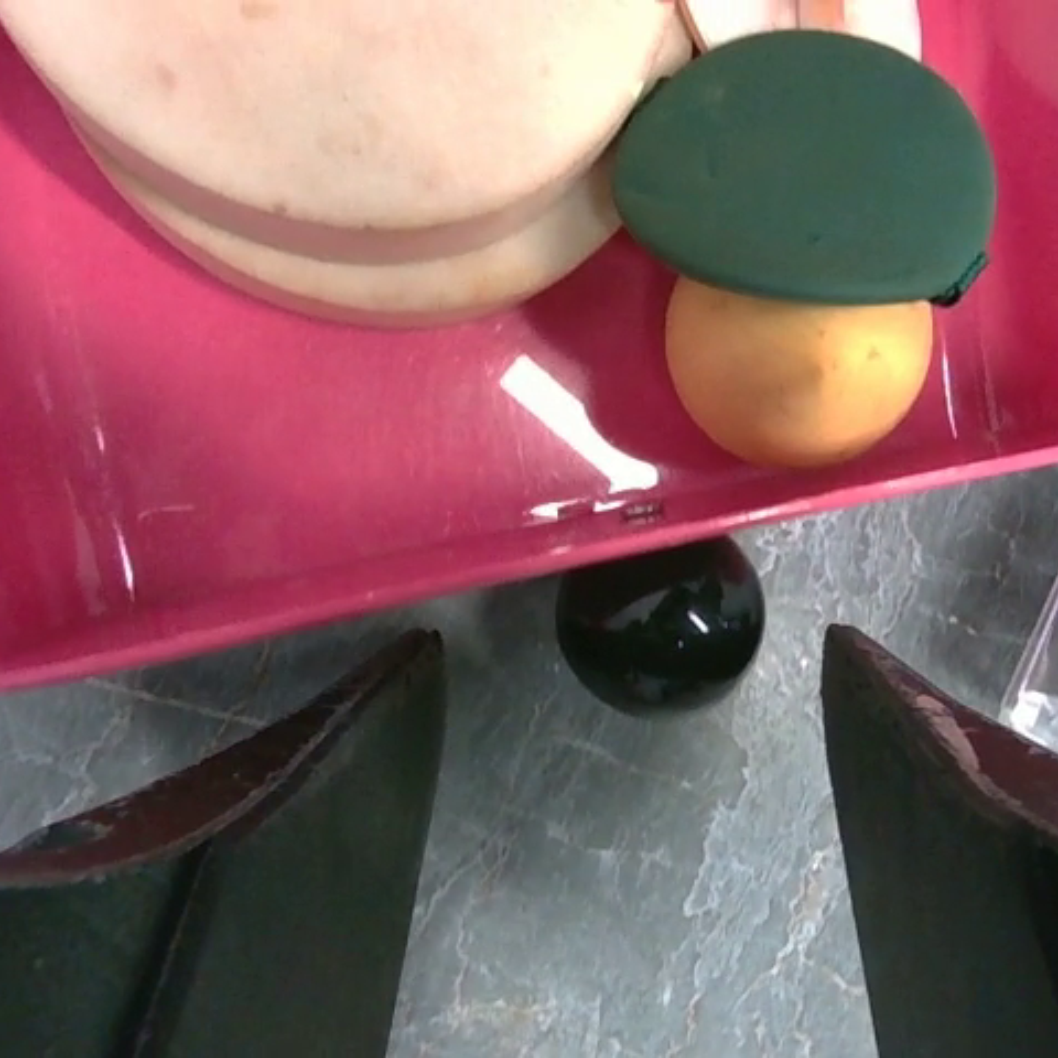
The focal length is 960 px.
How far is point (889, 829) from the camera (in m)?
0.107
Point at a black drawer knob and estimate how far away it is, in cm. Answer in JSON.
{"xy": [660, 624], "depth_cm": 13.1}
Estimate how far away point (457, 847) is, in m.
0.156
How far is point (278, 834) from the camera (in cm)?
8.0
